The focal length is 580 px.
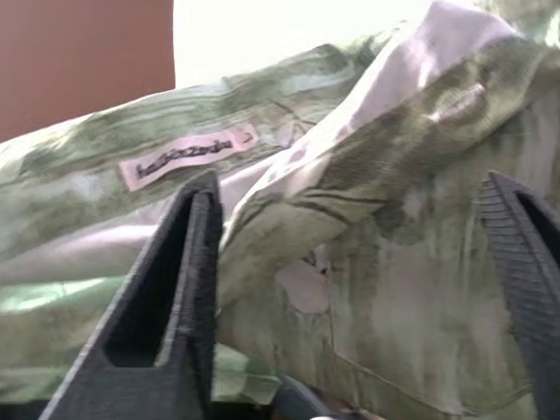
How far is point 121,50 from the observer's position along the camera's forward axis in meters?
1.405

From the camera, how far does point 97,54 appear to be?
1378 millimetres

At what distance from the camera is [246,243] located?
0.584ft

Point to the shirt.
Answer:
(413, 280)

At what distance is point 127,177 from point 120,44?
1291mm

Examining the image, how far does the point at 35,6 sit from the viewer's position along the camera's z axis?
4.186ft

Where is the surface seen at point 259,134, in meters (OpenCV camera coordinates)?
(-0.008, -0.031, 0.232)

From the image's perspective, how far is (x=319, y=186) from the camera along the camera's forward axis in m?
0.177

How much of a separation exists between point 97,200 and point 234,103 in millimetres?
72

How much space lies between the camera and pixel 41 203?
204 millimetres

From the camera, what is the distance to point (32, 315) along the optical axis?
7.47 inches

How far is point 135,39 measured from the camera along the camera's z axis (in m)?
1.415

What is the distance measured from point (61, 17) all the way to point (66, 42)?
55mm

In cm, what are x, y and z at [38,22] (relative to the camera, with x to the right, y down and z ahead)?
(-54.1, -42.0, 129.0)

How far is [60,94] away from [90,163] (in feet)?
4.108
